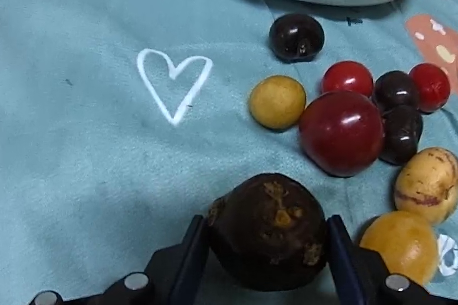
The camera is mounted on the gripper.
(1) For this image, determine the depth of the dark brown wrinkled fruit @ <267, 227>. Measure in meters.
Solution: 0.104 m.
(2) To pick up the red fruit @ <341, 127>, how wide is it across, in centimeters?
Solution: 3.9 cm.
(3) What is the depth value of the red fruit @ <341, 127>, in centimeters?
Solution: 13.4 cm.
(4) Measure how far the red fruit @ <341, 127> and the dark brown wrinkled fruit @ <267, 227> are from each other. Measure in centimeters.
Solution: 5.6 cm.
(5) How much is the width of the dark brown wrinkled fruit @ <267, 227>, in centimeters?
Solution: 4.2 cm.
